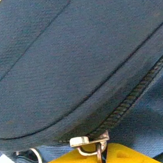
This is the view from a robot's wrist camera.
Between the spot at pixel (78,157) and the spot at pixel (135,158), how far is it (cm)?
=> Approx. 2.0 cm.
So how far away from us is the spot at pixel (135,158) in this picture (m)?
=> Approx. 0.077 m.
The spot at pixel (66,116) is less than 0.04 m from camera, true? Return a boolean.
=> False
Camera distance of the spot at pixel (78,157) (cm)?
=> Approx. 8.1 cm.
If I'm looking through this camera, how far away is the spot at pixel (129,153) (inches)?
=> Approx. 3.2 in.
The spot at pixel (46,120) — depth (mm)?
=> Approx. 79 mm.
